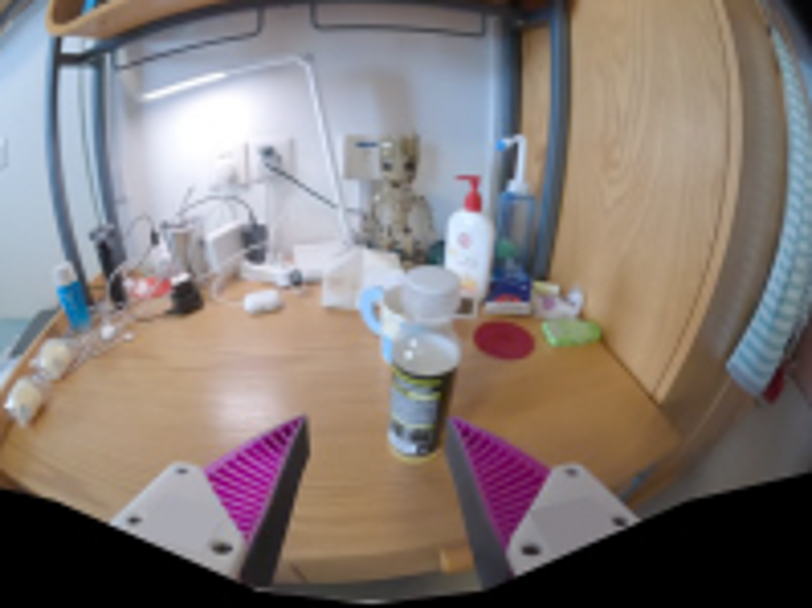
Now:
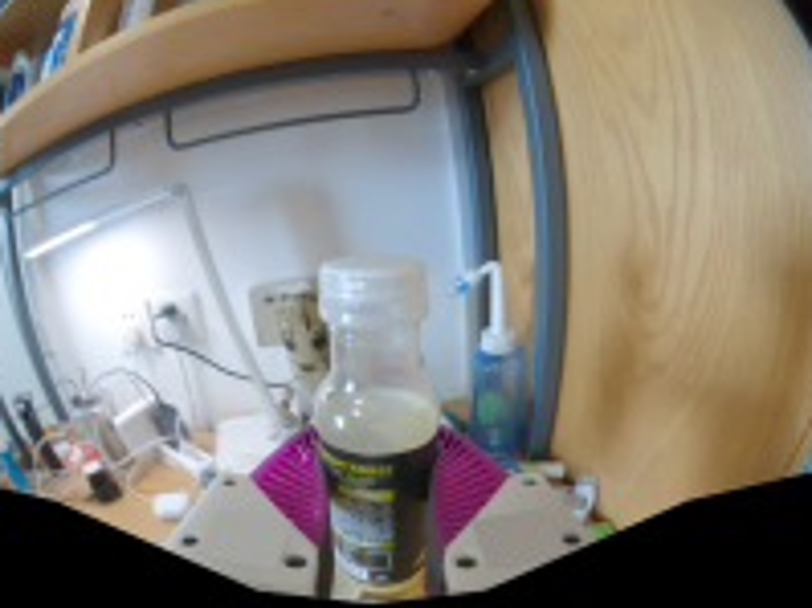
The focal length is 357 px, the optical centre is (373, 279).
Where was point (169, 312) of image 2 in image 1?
[266, 152]
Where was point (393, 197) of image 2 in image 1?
[451, 90]
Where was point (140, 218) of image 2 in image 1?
[251, 78]
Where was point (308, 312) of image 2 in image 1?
[406, 146]
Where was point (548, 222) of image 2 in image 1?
[558, 116]
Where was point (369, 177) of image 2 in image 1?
[436, 74]
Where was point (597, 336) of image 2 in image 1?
[583, 187]
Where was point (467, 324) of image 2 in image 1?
[490, 189]
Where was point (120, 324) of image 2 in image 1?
[214, 163]
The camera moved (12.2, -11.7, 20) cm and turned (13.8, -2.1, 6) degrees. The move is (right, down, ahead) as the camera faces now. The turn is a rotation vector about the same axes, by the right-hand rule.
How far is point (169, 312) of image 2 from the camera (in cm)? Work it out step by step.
In image 1: (266, 152)
Lens distortion: too large to triangulate
Depth by eye ≈ 49.1 cm
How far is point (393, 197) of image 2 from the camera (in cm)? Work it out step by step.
In image 1: (451, 90)
Lens distortion: too large to triangulate
Depth by eye ≈ 51.6 cm
